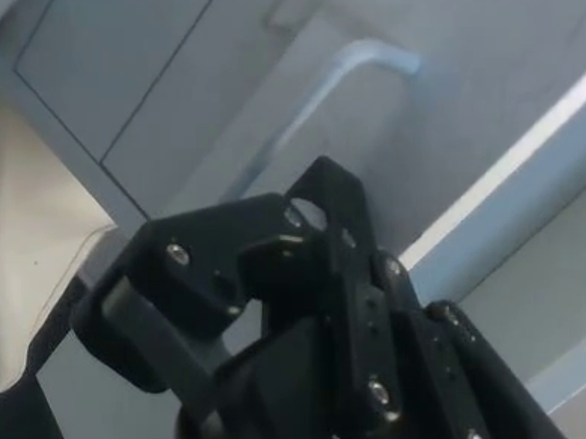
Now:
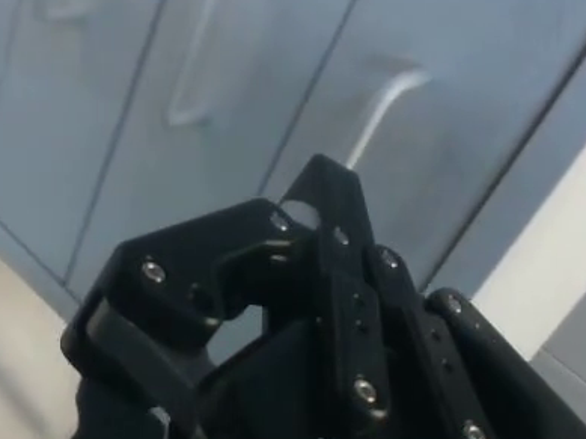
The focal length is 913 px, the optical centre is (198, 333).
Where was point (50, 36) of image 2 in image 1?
[243, 30]
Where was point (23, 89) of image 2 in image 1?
[195, 72]
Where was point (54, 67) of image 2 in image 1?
[241, 59]
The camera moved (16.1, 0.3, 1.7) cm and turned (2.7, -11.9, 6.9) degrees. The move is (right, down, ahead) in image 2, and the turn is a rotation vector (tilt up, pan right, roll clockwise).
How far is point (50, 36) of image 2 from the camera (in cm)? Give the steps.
Match in image 1: (243, 30)
Lens distortion: small
Without the rotation = (243, 30) rotated by (-2.7, 11.9, -6.9) degrees = (400, 55)
Disparity in x = 400 - 50 = 350 px
Pixels from centre = 400 - 198 = 202 px
Depth = (focal length × move right - pixels from centre × move ahead) / disparity = (913 × 16.1 - 202 × 1.7) / 350 = (14699.3 - 343.4) / 350 = 14355.9 / 350 = 41.0 cm
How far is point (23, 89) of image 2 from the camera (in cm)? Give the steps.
Match in image 1: (195, 72)
Lens distortion: small
Without the rotation = (195, 72) rotated by (-2.7, 11.9, -6.9) degrees = (356, 105)
Disparity in x = 356 - 23 = 333 px
Pixels from centre = 356 - 198 = 158 px
Depth = (focal length × move right - pixels from centre × move ahead) / disparity = (913 × 16.1 - 158 × 1.7) / 333 = (14699.3 - 268.6) / 333 = 14430.7 / 333 = 43.3 cm
